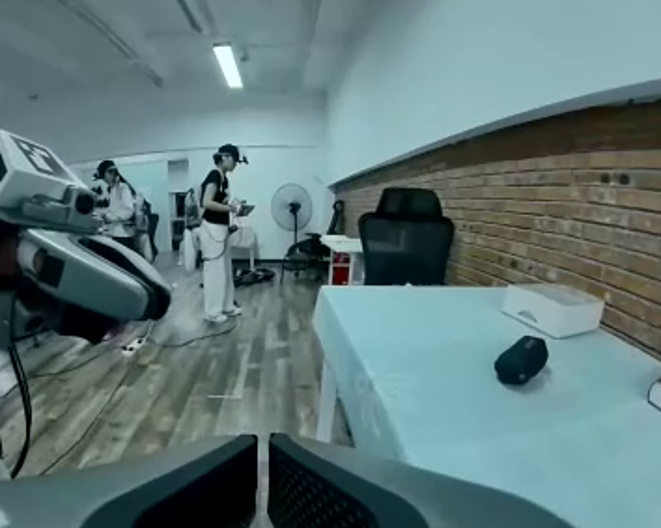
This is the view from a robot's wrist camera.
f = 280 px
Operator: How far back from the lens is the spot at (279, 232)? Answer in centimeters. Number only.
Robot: 443.1
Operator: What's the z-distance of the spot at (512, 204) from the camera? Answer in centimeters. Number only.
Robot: 119.2
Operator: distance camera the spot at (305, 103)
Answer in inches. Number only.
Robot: 172.5
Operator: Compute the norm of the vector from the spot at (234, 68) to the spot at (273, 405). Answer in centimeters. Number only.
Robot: 391.1
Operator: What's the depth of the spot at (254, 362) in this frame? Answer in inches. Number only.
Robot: 69.9
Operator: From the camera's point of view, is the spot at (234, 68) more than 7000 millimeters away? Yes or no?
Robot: No
